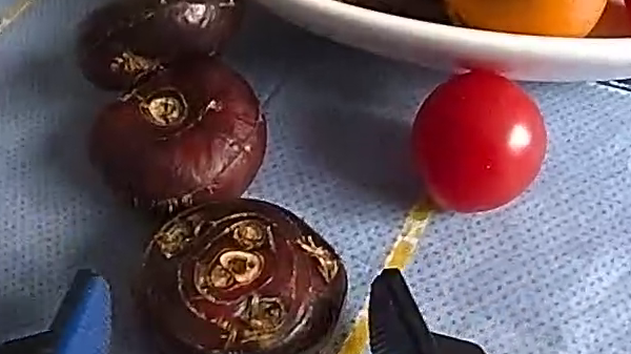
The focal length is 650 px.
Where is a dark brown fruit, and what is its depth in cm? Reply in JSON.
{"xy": [240, 294], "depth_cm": 11.6}
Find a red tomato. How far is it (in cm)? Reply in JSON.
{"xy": [480, 138], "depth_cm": 12.7}
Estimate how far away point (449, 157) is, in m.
0.130
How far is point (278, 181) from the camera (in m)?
0.157
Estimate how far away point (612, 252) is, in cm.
12.8
